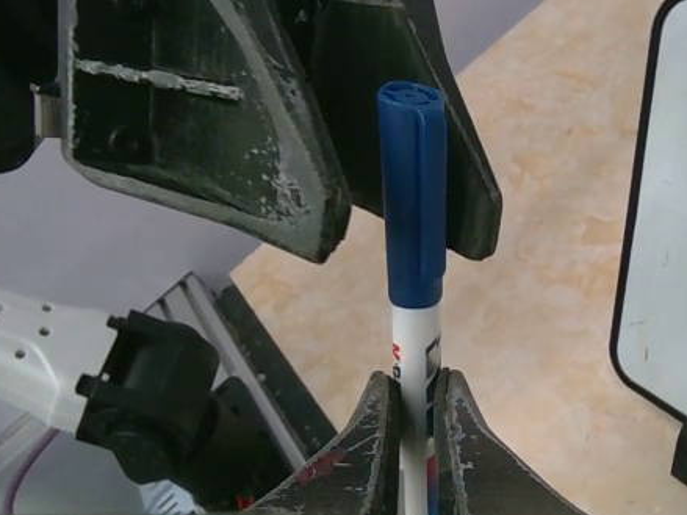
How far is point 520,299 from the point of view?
48.4 cm

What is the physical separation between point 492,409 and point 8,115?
0.32m

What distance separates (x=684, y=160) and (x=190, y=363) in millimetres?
320

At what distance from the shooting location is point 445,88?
0.455 ft

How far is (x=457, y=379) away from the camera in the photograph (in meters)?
0.13

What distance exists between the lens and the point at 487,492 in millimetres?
78

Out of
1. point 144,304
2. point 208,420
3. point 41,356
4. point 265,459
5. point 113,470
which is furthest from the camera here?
point 144,304

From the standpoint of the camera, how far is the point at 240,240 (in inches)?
31.09

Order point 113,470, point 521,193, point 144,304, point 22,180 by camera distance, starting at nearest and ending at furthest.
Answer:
point 521,193
point 113,470
point 22,180
point 144,304

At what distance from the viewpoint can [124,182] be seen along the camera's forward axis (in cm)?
15.4

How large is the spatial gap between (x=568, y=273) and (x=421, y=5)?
36.2 cm

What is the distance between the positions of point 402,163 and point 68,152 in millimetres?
80

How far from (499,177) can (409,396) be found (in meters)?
0.49

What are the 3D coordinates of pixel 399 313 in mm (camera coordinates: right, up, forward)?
(12, -11, 134)

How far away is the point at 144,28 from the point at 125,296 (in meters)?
0.64

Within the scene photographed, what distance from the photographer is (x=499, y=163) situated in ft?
1.99

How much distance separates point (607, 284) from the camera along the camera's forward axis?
0.45 metres

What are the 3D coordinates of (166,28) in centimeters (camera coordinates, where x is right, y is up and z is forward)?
(-3.7, 4.9, 15.6)

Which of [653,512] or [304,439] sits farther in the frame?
[304,439]

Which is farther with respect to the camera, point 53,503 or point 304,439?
point 53,503

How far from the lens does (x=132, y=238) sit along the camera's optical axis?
0.75 m

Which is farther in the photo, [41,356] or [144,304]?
[144,304]

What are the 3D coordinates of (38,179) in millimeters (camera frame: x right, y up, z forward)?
(-284, 73, 692)
